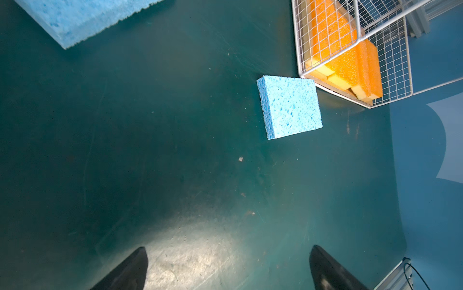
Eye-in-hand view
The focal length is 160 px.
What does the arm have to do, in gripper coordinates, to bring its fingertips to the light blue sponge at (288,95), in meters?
right: 0.08 m, then up: 0.06 m, then forward: 0.17 m
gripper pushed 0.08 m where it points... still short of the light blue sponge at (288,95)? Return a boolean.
true
